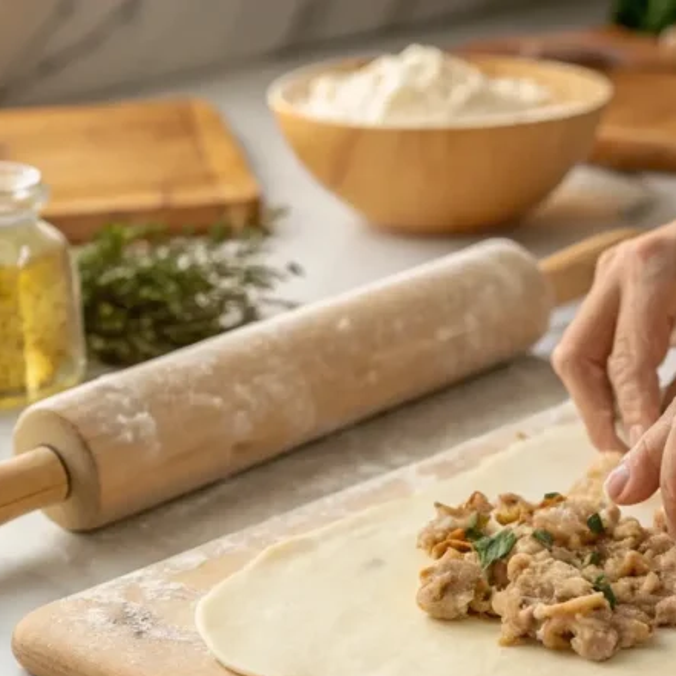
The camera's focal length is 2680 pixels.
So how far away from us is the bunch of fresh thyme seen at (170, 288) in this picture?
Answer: ~1.29 m.
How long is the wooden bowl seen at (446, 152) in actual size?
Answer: ~0.16 m.
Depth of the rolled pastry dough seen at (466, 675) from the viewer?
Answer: ~1.01 m.
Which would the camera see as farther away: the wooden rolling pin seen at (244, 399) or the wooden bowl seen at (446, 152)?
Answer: The wooden bowl.
